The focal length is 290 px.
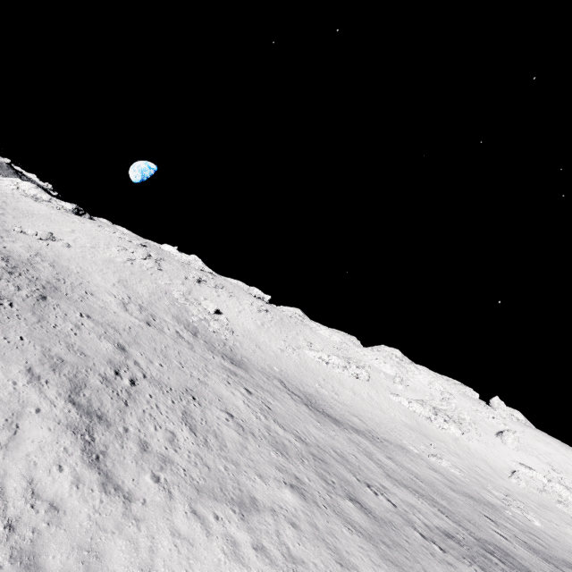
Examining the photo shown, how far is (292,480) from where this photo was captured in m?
14.8

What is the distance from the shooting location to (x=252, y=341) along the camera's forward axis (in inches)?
1628

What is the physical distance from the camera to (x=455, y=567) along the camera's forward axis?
546 inches

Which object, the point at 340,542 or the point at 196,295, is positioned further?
the point at 196,295

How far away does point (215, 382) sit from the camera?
21906 mm

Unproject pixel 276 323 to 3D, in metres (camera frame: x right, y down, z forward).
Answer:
(-1.74, 7.04, 53.03)

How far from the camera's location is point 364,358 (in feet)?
198

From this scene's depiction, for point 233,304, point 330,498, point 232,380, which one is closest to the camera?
point 330,498

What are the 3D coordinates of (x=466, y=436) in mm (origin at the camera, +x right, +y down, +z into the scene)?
(27982, 23399, 44438)

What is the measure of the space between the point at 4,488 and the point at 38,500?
0.91 meters

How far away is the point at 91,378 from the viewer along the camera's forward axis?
46.6 feet

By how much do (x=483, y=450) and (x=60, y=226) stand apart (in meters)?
69.8

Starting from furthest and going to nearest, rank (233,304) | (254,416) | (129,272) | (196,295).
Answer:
(233,304) → (196,295) → (129,272) → (254,416)

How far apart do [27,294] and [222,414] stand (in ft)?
48.9

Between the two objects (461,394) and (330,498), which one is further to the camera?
(461,394)

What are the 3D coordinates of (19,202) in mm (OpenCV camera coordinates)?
(-39645, -12418, 42500)

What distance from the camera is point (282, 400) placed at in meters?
26.5

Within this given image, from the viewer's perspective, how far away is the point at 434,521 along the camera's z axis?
1784 cm

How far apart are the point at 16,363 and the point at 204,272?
45135 millimetres

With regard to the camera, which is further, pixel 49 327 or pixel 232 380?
pixel 232 380

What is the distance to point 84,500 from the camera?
8680 millimetres

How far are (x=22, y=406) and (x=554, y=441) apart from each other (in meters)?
75.1

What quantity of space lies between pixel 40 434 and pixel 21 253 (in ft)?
81.1
